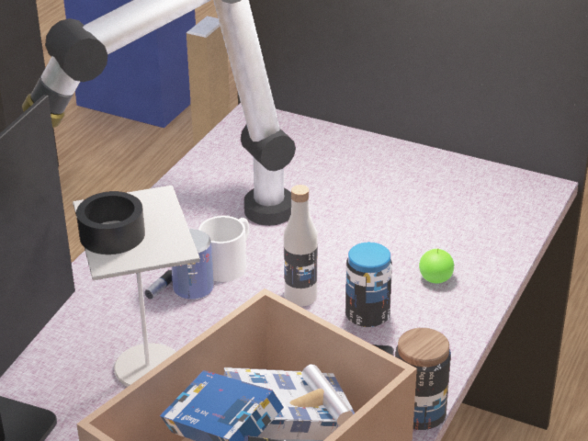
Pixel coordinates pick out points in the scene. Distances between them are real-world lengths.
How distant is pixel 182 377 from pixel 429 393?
0.381 metres

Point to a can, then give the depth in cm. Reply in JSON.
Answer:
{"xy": [196, 275], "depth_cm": 222.6}

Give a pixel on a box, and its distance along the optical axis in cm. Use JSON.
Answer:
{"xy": [221, 409], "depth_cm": 175.0}

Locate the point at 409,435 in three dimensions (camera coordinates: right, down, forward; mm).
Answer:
(177, 330, 1924)

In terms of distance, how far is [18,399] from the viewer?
2.054m

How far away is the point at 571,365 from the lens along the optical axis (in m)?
3.146

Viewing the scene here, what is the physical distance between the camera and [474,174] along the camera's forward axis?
259.2 cm

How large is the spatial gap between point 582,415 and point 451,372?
3.343ft

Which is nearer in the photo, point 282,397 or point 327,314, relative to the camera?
point 282,397

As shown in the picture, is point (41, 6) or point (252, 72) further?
point (41, 6)

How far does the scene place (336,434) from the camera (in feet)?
5.724

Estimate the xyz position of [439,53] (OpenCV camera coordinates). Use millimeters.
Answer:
(296, -339, 2549)

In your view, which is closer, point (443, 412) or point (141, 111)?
point (443, 412)

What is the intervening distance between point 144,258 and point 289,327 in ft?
0.885

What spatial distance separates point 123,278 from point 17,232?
16.34 inches

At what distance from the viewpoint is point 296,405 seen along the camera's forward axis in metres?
1.830

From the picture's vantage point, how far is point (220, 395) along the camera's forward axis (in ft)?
5.840

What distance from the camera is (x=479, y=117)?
2.587 meters

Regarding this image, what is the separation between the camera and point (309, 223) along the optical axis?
7.093 ft
